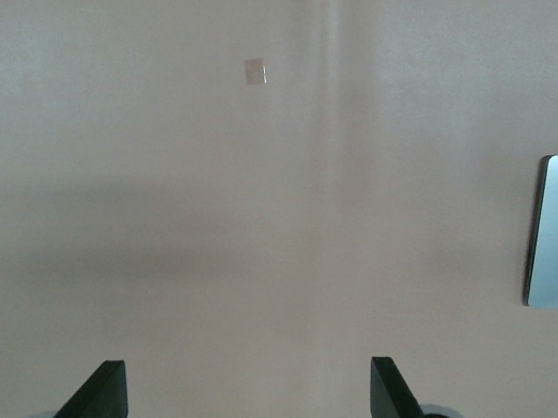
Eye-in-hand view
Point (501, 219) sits 0.547 m from the camera.
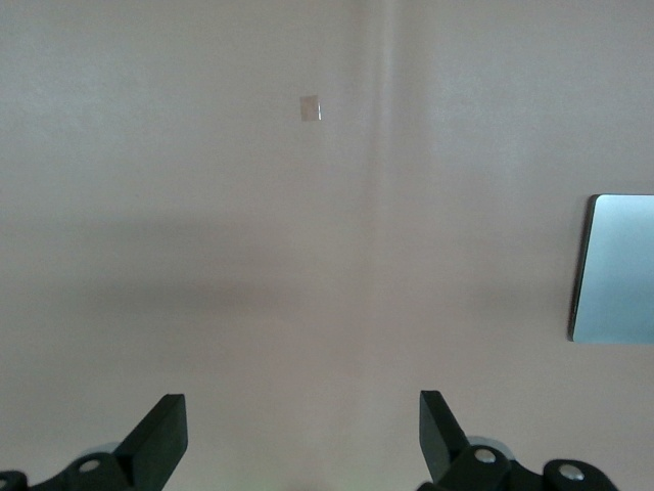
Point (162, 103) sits 0.481 m from the camera.
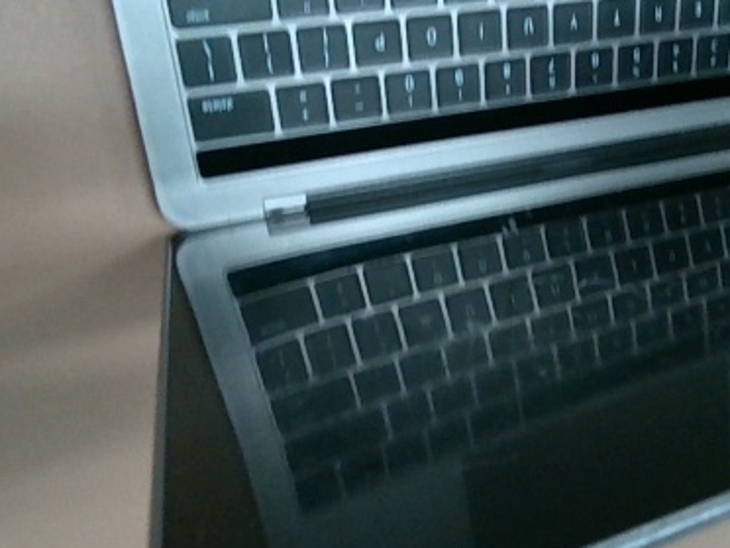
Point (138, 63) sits 0.244 m from the camera.
